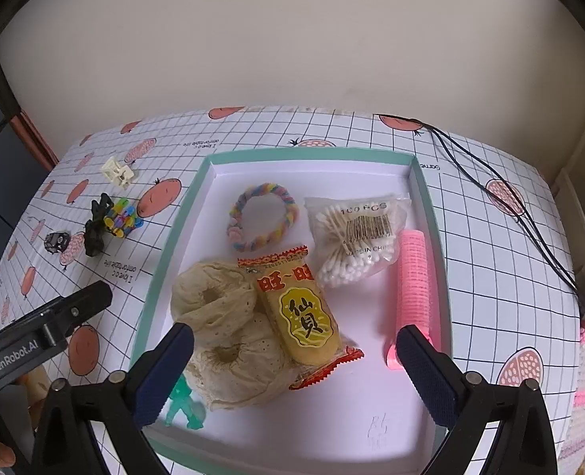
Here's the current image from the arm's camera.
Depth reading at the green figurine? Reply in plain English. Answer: The green figurine lies at roughly 14 centimeters from the camera.
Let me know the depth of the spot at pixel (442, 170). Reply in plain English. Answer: The spot at pixel (442, 170) appears at a camera distance of 25 centimeters.
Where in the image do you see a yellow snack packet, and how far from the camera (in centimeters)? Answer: (303, 315), 15 centimeters
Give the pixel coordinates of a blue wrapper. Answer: I don't see any blue wrapper in this image.
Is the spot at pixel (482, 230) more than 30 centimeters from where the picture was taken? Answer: Nope
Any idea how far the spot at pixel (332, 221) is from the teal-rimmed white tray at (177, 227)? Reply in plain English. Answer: The distance separating the spot at pixel (332, 221) and the teal-rimmed white tray at (177, 227) is roughly 14 centimeters.
